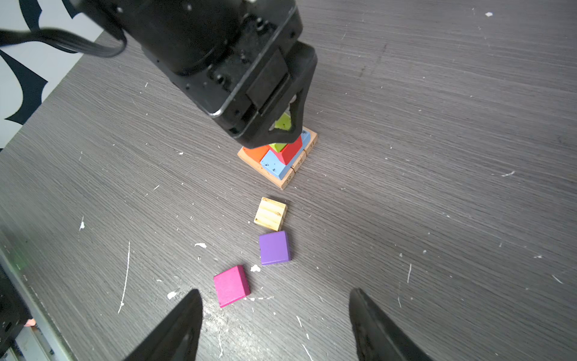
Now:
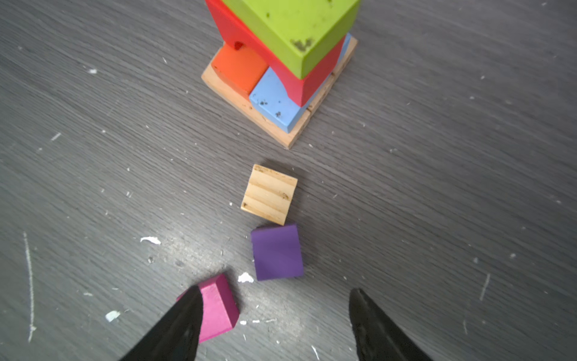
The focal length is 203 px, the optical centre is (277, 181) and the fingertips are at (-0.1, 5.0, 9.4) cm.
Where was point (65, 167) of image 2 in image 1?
[158, 203]
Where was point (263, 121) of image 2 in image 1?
[268, 174]
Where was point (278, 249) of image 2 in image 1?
[274, 244]
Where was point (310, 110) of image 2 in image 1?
[293, 168]
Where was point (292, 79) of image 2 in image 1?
[277, 153]
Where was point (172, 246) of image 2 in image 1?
[213, 249]
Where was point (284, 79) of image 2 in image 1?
[275, 153]
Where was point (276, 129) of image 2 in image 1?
[275, 178]
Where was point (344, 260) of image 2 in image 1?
[316, 256]
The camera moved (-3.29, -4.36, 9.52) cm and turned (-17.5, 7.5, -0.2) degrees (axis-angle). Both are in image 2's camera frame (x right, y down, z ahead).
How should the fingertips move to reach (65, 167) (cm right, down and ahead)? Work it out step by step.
In image 1: (158, 203)
Lens distortion: small
With the camera's turn undone = (158, 203) rotated by (17.5, -7.5, 0.2) degrees = (117, 139)
Parallax in x = 117 − 65 = 52 px
Pixels from centre = 117 − 277 = -160 px
Depth = (focal length × move right − pixels from centre × move ahead) ÷ parallax = (203 × (-3.29) − (-160) × 9.52) ÷ 52 = (-667.87 − (-1523.2)) ÷ 52 = 855.33 ÷ 52 = 16.4 cm
Right of the camera = (x − centre x) × depth ÷ focal length = (65 − 277) × 16.4 ÷ 203 = -17.1 cm
Down from the camera = (y − centre y) × depth ÷ focal length = (167 − 181) × 16.4 ÷ 203 = -1.1 cm
Offset = (right, down, depth) − fingertips = (-17.1, -1.1, 16.4) − (-0.1, 5.0, 9.4) = (-17.0, -6.1, 7.0) cm
Is that point where the fingertips would close? no
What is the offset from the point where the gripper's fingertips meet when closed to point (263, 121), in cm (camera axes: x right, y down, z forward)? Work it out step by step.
In image 1: (268, 174)
Lens distortion: small
With the camera's turn undone = (268, 174) rotated by (17.5, -7.5, 0.2) degrees = (240, 108)
Parallax in x = 240 − 263 = -23 px
Pixels from centre = 240 − 277 = -37 px
Depth = (focal length × move right − pixels from centre × move ahead) ÷ parallax = (203 × (-3.29) − (-37) × 9.52) ÷ (-23) = (-667.87 − (-352.24)) ÷ (-23) = -315.63 ÷ (-23) = 13.7 cm
Right of the camera ≈ -1.0 cm
Down from the camera ≈ -3.8 cm
Offset = (right, down, depth) − fingertips = (-1.0, -3.8, 13.7) − (-0.1, 5.0, 9.4) = (-0.9, -8.8, 4.3) cm
Is that point where the fingertips would close? no
